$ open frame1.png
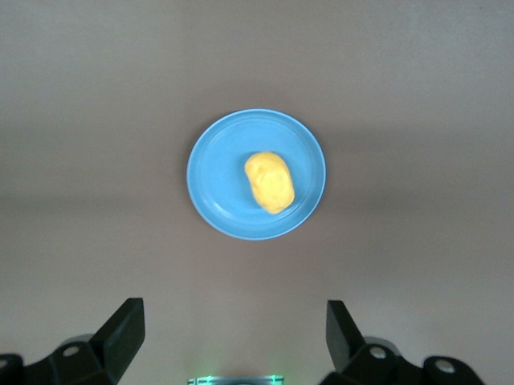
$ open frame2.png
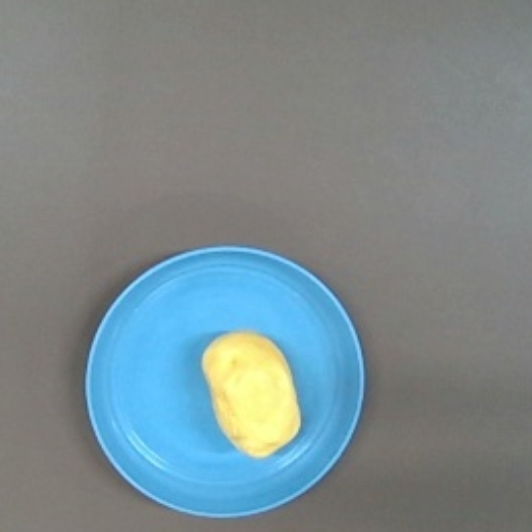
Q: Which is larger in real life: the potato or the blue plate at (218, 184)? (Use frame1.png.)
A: blue plate
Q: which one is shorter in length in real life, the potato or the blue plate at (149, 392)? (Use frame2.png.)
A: potato
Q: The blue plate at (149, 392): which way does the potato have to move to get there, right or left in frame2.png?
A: left
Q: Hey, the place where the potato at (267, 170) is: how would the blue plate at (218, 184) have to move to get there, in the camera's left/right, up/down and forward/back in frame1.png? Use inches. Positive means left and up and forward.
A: [-2.8, +0.7, -1.6]
